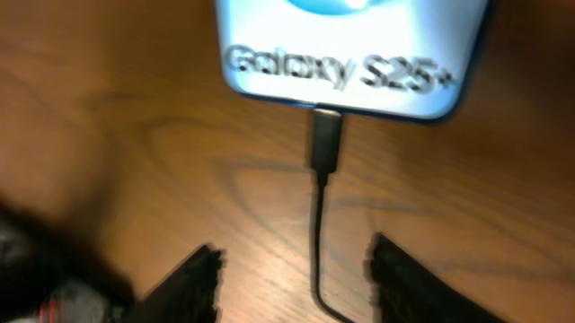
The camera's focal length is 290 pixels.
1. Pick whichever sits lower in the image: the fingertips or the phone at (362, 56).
the fingertips
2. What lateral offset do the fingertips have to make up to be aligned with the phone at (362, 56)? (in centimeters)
right by 2
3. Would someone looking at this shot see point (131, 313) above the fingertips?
no
